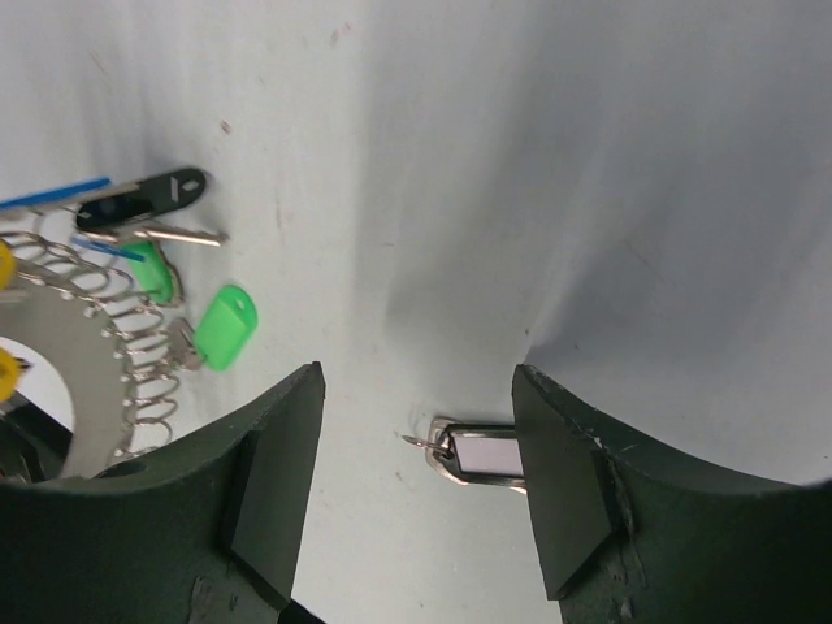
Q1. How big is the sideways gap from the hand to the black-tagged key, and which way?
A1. 0.09 metres to the left, roughly.

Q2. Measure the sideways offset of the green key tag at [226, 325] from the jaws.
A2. Roughly 0.08 metres to the left for the green key tag at [226, 325].

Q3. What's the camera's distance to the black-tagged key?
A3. 0.19 metres, roughly.

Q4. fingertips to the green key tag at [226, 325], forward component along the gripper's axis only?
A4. About 0.05 metres along the axis.

